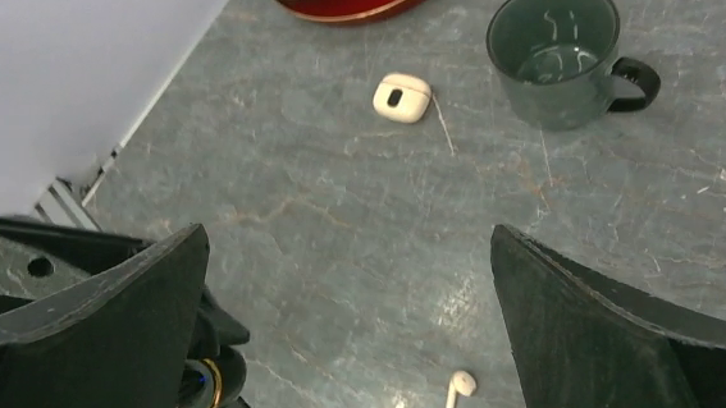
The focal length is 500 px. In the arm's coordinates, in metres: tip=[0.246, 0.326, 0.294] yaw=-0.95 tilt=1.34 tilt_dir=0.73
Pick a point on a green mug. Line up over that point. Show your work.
Green mug: at (552, 37)
Going straight down, the gripper lands at: (506, 338)
Offset right in the picture ≈ 0.075 m
Offset up in the picture ≈ 0.225 m
Picture right, in the arm's axes = (cos(yaw), sin(yaw)) = (cos(-0.95), sin(-0.95)) = (0.582, -0.813)
Picture up, in the arm's axes = (-sin(yaw), cos(yaw)) = (0.813, 0.582)
Move = offset right × picture right + offset up × picture up = 0.075 × (0.582, -0.813) + 0.225 × (0.813, 0.582) = (0.227, 0.070) m
Goal = tip + move = (0.246, 0.326) + (0.227, 0.070) = (0.473, 0.396) m
Length of the move = √(0.227² + 0.070²) = 0.238 m
Lined up to begin with (within 0.02 m)? 0.238 ≥ 0.02, so no
